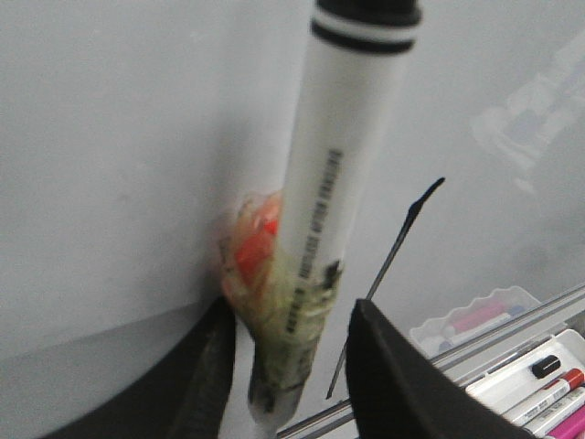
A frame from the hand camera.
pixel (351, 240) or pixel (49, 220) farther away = pixel (351, 240)
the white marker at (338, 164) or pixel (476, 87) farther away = pixel (476, 87)
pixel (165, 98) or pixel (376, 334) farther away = pixel (376, 334)
